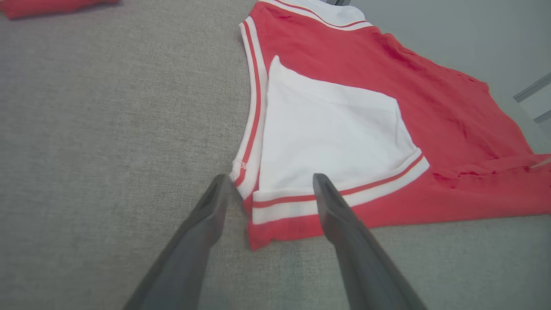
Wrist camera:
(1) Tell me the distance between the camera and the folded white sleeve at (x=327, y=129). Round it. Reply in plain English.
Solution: Measured from the camera, the folded white sleeve at (x=327, y=129) is 16 centimetres away.
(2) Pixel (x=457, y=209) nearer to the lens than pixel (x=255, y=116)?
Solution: nope
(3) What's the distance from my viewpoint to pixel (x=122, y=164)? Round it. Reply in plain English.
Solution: The camera depth at pixel (x=122, y=164) is 11 centimetres.
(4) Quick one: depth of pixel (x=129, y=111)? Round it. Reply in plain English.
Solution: The camera is separated from pixel (x=129, y=111) by 13 centimetres.
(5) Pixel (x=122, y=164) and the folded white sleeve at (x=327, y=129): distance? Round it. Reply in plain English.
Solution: From pixel (x=122, y=164) to the folded white sleeve at (x=327, y=129) it is 14 centimetres.
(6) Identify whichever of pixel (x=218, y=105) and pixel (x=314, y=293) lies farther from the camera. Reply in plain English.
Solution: Between pixel (x=218, y=105) and pixel (x=314, y=293), the one lying at greater depth is pixel (x=218, y=105).
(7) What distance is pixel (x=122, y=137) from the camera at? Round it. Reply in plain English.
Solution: The image puts pixel (x=122, y=137) at a depth of 12 centimetres.
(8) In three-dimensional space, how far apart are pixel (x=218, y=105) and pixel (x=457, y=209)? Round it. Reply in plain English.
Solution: Between pixel (x=218, y=105) and pixel (x=457, y=209), the distance is 22 centimetres.
